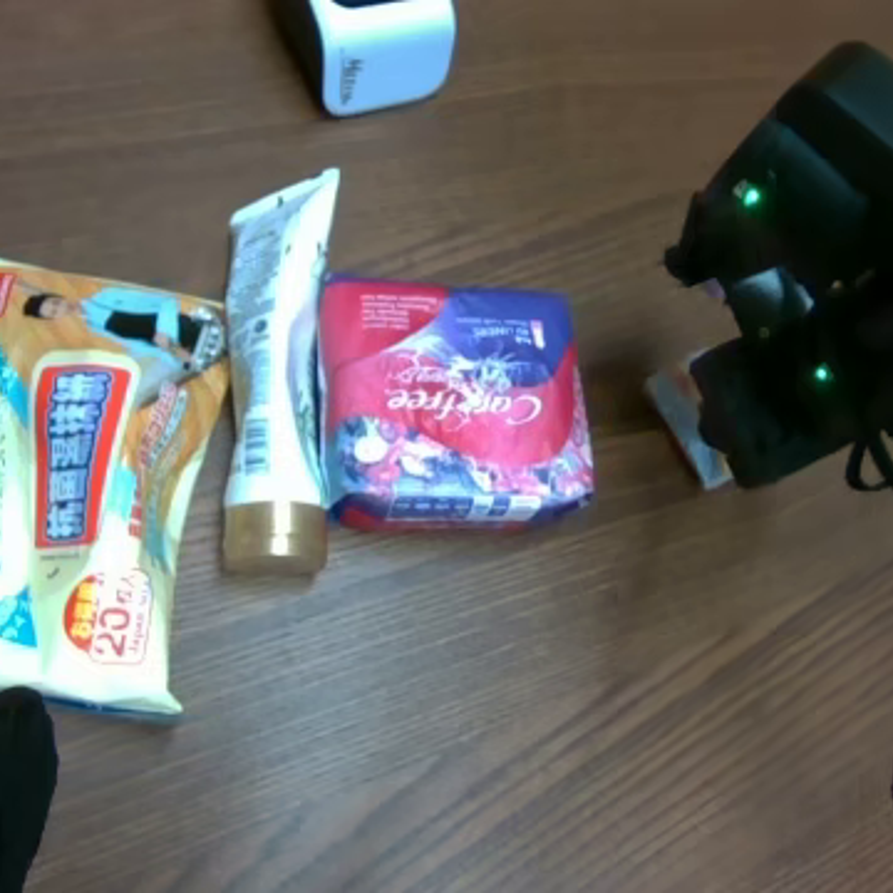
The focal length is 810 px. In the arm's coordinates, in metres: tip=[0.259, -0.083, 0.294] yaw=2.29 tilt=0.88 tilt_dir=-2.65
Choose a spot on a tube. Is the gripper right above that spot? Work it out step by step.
Tube: at (274, 519)
Spot straight below the gripper: (277, 768)
Gap right in the picture ≈ -0.014 m
Gap up in the picture ≈ 0.103 m
Picture right, in the arm's axes = (cos(yaw), sin(yaw)) = (cos(2.29), sin(2.29)) = (-0.659, 0.752)
Picture up, in the arm's axes = (-sin(yaw), cos(yaw)) = (-0.752, -0.659)
Move = gap right · picture right + gap up · picture up = -0.014 · (-0.659, 0.752) + 0.103 · (-0.752, -0.659) = (-0.068, -0.078) m
Goal = tip + move = (0.259, -0.083) + (-0.068, -0.078) = (0.191, -0.161) m
Distance to move = √((-0.068)² + (-0.078)²) = 0.103 m
Lined up (within 0.02 m)? 0.103 ≥ 0.02, so no
